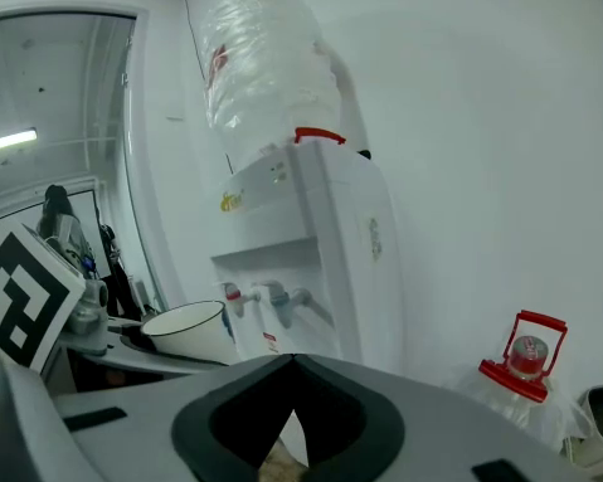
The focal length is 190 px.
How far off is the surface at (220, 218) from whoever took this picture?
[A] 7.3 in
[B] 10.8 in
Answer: [B]
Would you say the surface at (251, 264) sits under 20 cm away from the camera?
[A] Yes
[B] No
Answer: [B]
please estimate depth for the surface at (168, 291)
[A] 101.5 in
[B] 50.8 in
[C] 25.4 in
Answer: [C]
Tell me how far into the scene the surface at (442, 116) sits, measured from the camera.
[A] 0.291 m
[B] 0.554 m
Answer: [A]
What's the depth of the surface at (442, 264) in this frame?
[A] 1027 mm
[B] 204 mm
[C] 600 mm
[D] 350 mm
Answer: [D]
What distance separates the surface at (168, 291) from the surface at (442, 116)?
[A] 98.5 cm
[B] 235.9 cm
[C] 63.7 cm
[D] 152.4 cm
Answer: [A]
